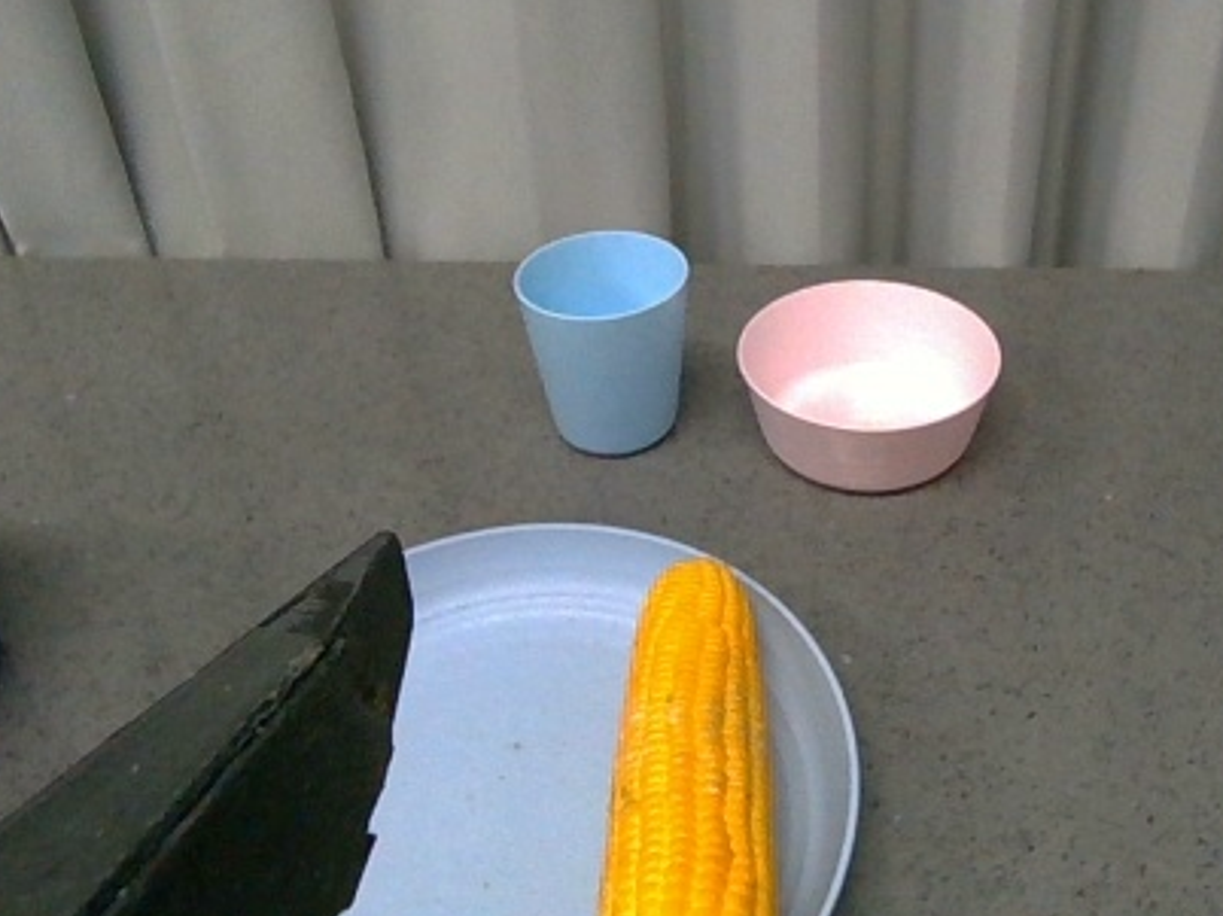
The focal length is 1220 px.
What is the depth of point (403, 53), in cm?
66.2
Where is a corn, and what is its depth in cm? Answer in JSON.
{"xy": [692, 832], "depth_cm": 33.1}
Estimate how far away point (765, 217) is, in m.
0.712
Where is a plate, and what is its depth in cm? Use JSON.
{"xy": [473, 908], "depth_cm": 36.3}
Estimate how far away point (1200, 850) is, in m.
0.381
